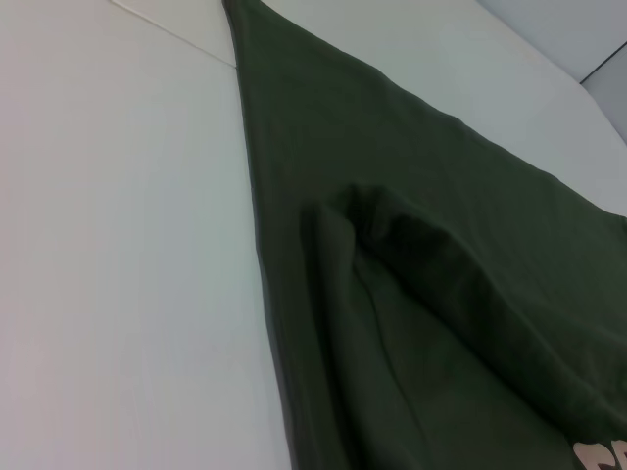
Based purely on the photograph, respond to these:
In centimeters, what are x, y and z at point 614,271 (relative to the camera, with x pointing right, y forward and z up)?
(28.3, 55.5, -3.0)

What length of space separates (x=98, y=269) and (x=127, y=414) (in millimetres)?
51

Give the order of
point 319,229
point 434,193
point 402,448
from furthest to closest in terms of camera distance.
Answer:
1. point 434,193
2. point 319,229
3. point 402,448

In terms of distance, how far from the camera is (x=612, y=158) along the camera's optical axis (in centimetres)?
90.0

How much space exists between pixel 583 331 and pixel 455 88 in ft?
0.948

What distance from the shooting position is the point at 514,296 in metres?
0.384

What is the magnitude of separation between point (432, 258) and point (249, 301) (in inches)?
4.04

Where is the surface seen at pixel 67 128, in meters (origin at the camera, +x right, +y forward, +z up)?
(-0.092, 0.231, 0.042)

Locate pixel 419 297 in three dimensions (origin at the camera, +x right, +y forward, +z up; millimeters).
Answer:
(57, 305, -30)

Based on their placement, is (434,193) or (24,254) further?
(434,193)

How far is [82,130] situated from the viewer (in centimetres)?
23.5

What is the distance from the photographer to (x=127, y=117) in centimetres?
25.7

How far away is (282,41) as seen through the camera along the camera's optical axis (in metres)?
0.407

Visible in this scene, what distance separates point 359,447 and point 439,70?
0.487 m

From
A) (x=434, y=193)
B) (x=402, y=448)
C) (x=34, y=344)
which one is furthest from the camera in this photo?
(x=434, y=193)

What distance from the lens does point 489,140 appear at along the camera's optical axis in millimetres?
570

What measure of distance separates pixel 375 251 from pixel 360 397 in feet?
0.312

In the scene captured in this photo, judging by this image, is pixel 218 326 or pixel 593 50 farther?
pixel 593 50

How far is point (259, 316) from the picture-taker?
9.11 inches

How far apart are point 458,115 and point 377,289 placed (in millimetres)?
324

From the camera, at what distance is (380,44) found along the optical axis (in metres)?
0.543

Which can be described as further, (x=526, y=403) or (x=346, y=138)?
(x=346, y=138)

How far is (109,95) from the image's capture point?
259 mm
